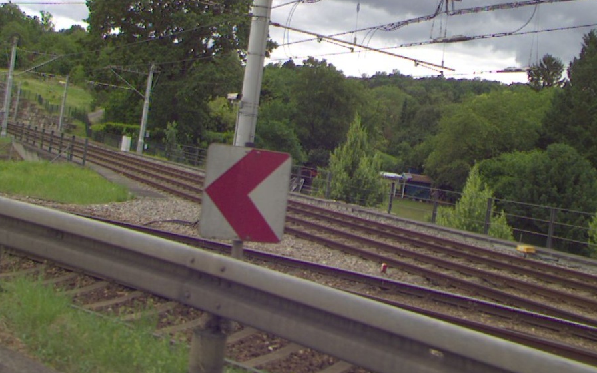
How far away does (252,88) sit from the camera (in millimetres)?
14827

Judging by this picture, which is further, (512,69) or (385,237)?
(385,237)

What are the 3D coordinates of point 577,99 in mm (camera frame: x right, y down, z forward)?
(27284, -8138, 63140)

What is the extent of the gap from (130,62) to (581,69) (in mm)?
43287

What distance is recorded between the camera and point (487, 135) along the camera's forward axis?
202 ft

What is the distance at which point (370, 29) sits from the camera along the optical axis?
69.4 ft

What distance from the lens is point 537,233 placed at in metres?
55.5

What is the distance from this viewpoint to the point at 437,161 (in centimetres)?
7375

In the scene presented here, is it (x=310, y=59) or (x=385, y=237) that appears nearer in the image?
(x=385, y=237)

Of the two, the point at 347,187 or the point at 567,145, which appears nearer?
the point at 347,187

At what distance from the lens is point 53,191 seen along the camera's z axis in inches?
721

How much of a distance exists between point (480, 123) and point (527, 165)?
892 cm

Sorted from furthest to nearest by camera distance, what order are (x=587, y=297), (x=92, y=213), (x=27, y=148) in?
(x=27, y=148)
(x=92, y=213)
(x=587, y=297)

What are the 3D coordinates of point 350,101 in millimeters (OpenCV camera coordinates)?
(5370, -8499, 67157)

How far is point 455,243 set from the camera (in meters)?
18.0

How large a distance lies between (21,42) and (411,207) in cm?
4076

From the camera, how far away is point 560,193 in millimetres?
52221

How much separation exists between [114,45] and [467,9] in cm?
5593

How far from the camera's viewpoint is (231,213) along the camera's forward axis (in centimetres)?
360

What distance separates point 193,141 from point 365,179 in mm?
26983

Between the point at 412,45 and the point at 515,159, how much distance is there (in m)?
44.8

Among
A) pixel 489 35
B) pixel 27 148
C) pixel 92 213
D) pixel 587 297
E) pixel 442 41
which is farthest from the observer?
pixel 27 148

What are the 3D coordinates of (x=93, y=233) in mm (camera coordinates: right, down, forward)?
(-3844, 827, 12611)
